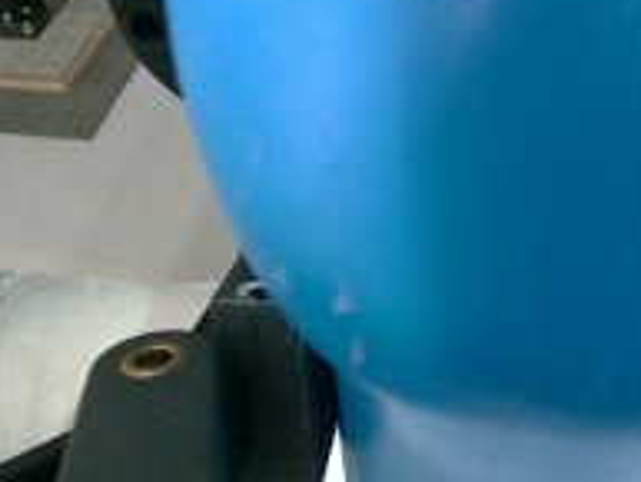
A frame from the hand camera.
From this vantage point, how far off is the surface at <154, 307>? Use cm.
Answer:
Approximately 47.1 centimeters.
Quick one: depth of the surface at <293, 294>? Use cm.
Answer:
Estimated at 5.6 centimeters.
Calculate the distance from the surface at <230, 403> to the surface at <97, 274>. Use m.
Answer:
approx 1.141 meters
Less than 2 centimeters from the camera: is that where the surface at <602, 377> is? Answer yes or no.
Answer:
no
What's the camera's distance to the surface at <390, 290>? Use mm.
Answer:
Approximately 50 millimeters.
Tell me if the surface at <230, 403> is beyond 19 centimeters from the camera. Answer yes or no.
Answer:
no
